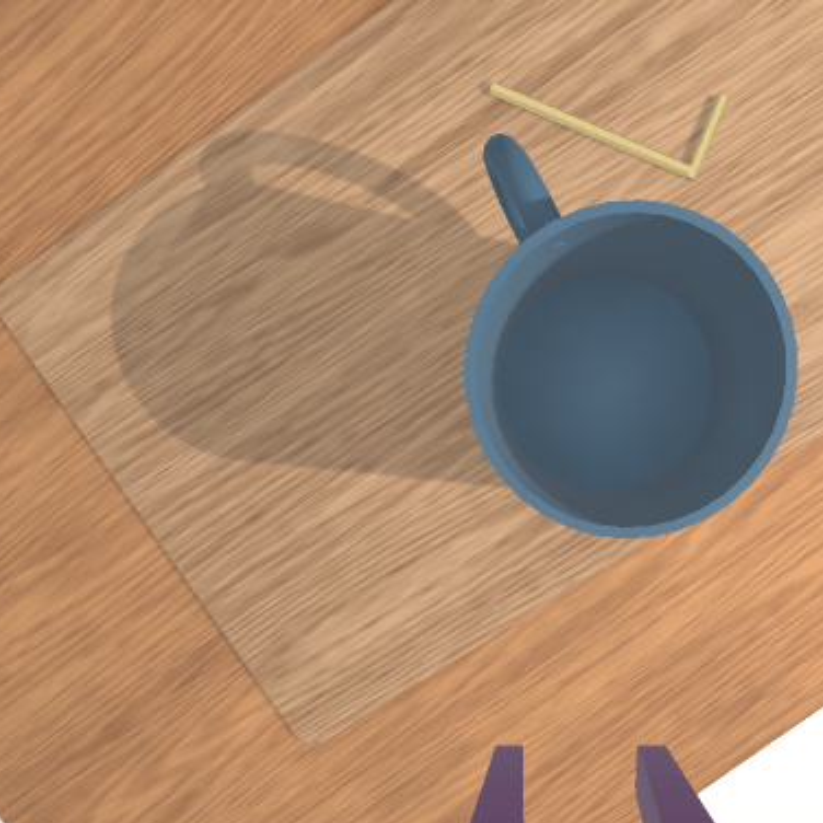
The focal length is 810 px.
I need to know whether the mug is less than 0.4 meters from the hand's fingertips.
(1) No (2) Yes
(2)
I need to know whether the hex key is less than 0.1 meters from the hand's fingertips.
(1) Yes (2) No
(2)
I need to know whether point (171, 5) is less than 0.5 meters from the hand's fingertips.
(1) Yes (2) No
(1)
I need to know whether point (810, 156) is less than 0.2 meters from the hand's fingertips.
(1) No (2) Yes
(1)
